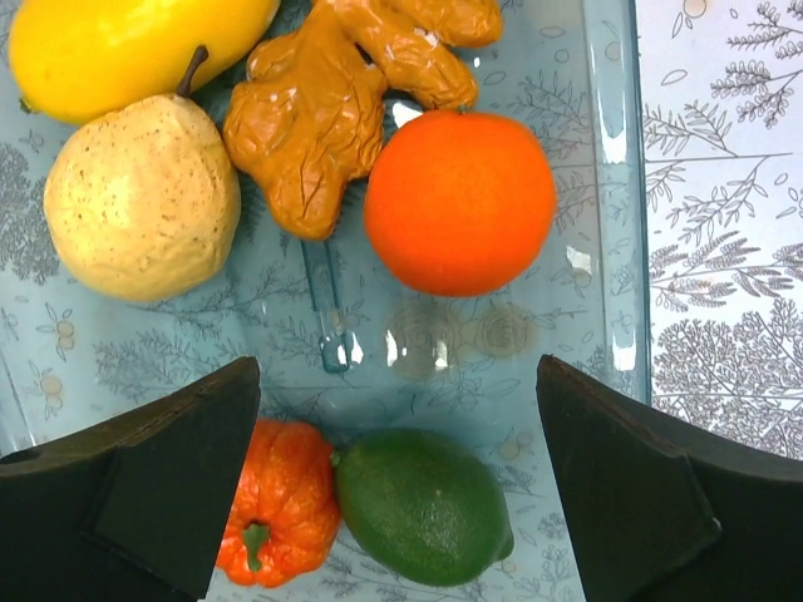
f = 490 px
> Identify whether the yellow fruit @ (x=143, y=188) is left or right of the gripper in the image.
left
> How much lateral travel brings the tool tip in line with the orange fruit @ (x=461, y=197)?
right 2.1 centimeters
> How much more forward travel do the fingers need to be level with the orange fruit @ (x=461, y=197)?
5.4 centimeters
